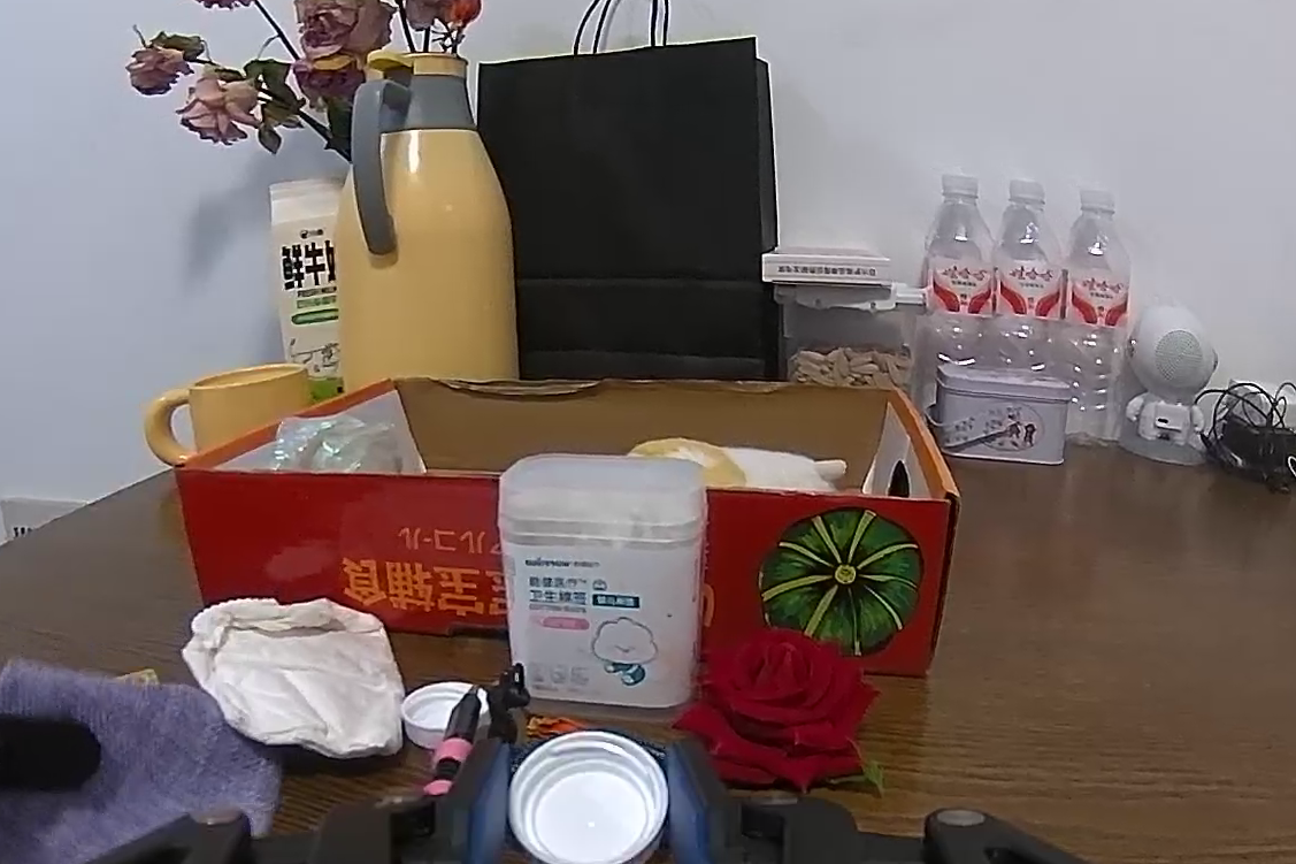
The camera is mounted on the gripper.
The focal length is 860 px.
If you kept only the pixel columns with index below width / 2, would the part of the crumpled white bag near (298, 670) still be visible?

yes

To centre the crumpled white bag near (298, 670) in a zoomed-in view, which direction should the view window pan, right or left?

left

